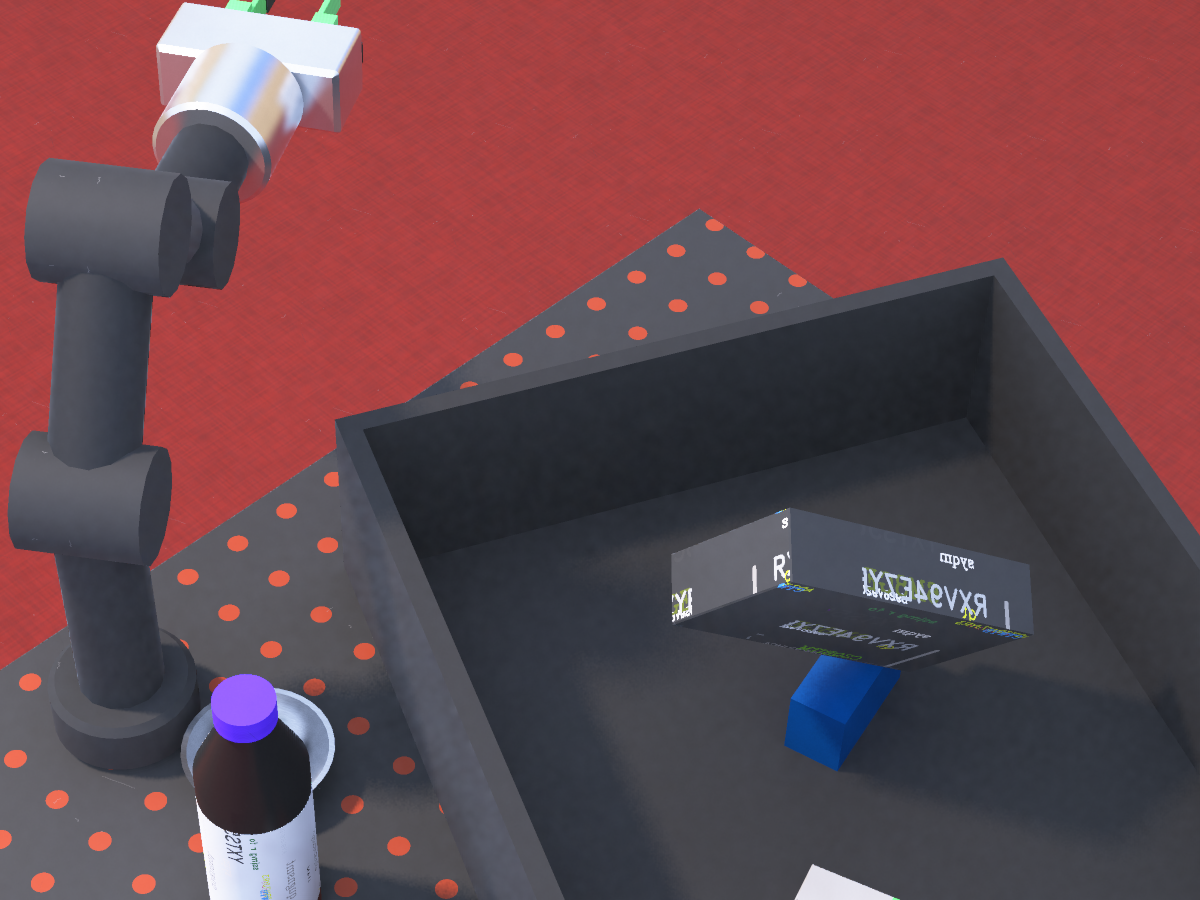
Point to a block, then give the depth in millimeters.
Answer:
(835, 707), 1334 millimeters

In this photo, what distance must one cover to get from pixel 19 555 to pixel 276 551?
130.2cm

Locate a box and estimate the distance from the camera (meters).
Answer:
[850, 592], 1.225 meters

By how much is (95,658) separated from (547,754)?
0.243m

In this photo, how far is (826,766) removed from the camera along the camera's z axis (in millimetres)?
1359

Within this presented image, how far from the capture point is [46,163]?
1.205 meters

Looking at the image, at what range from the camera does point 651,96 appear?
324.1cm

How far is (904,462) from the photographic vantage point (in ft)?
4.965

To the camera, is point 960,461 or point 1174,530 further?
point 960,461

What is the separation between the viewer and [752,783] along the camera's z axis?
4.428ft

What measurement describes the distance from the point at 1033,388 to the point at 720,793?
0.299 m

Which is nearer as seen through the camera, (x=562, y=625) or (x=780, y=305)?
(x=562, y=625)

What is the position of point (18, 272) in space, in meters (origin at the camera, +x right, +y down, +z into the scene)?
(-0.681, -0.208, 2.981)

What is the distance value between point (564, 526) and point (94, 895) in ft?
1.138

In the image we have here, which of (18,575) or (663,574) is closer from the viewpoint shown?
(663,574)

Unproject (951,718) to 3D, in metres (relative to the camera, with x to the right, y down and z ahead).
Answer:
(0.191, 0.146, 1.383)

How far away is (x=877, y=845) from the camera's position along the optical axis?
1325 millimetres

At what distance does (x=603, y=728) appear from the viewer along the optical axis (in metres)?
1.371

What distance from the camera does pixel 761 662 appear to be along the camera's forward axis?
1.406m
